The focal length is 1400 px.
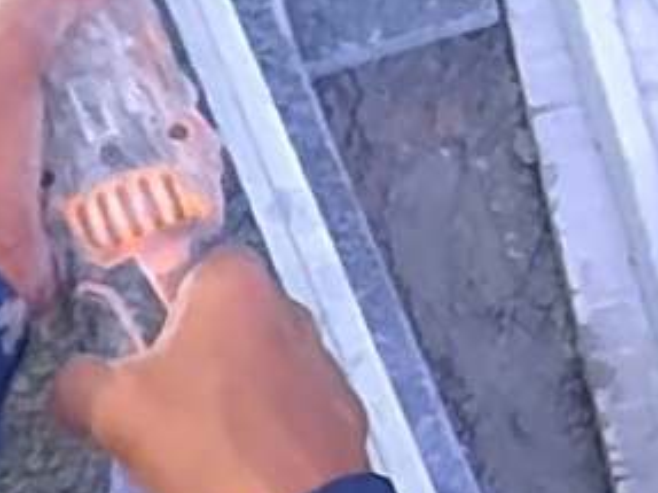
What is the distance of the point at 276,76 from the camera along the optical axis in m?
0.58

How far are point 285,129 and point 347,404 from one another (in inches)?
6.07

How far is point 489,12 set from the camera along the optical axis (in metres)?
0.61

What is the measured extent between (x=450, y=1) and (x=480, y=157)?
69mm

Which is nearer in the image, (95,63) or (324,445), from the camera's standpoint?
(324,445)

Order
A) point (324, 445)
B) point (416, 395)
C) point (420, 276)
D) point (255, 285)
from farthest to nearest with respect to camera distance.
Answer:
point (420, 276) > point (416, 395) > point (255, 285) > point (324, 445)

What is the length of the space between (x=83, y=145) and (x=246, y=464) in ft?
0.44

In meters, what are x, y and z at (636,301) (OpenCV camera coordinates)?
(0.130, 0.023, 0.585)

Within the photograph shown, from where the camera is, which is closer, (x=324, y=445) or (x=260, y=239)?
(x=324, y=445)

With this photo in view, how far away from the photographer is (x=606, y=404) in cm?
58.5

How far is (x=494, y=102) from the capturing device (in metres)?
0.62

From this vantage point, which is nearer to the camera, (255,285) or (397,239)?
(255,285)

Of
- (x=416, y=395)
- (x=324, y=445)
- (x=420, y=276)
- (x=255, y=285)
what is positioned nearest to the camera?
(x=324, y=445)

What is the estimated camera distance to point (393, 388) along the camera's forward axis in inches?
21.85

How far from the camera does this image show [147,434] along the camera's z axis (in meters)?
0.45

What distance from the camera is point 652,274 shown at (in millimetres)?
585

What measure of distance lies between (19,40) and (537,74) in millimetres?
230

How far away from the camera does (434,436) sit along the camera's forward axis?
21.69 inches

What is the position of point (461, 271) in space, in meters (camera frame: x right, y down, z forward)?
(0.058, 0.011, 0.614)

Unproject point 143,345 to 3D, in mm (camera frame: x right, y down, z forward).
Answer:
(-63, 34, 487)

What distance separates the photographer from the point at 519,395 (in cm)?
60.2

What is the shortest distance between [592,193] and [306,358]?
187 mm

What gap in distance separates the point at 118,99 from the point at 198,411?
0.12 meters
